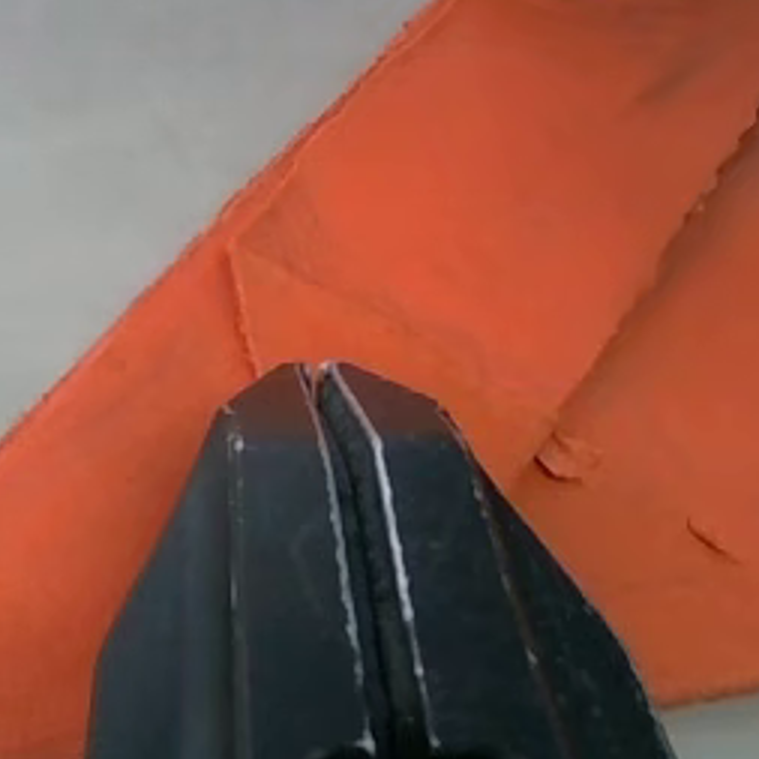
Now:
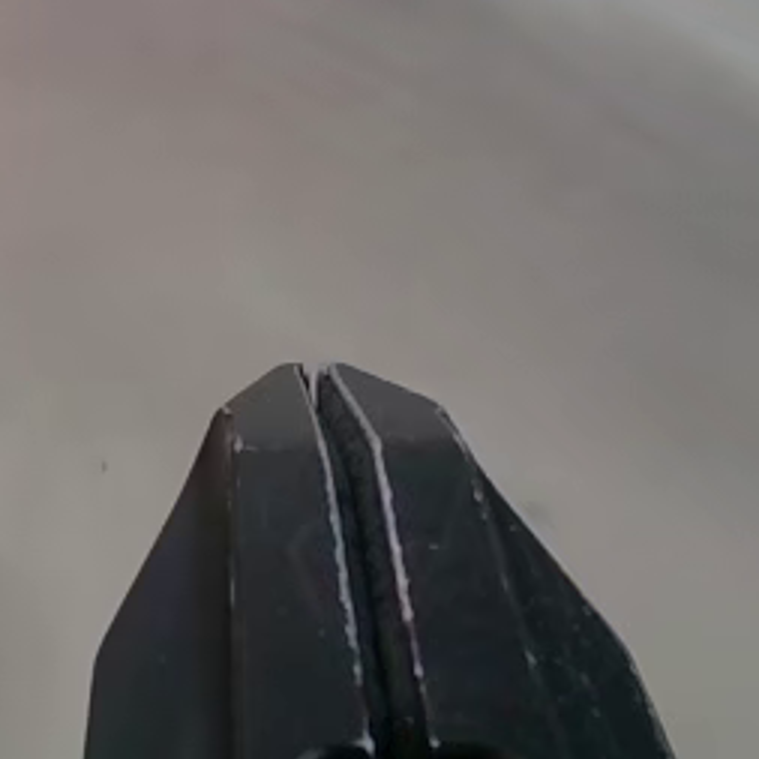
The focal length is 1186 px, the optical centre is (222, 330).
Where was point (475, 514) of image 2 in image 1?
on the gripper
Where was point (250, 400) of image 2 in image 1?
on the gripper
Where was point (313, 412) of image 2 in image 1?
on the gripper
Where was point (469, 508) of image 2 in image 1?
on the gripper
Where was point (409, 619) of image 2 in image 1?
on the gripper
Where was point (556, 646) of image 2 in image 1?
on the gripper
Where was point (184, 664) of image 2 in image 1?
on the gripper
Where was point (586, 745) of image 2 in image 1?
on the gripper
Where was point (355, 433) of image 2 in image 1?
on the gripper
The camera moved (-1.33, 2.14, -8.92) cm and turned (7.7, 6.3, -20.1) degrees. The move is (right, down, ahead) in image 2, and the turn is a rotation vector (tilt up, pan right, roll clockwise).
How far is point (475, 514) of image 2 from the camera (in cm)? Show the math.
Match in image 1: it moves with the camera, so can't triangulate
Depth ≈ 7.2 cm
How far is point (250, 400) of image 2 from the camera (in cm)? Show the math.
Match in image 1: it moves with the camera, so can't triangulate
Depth ≈ 8.5 cm
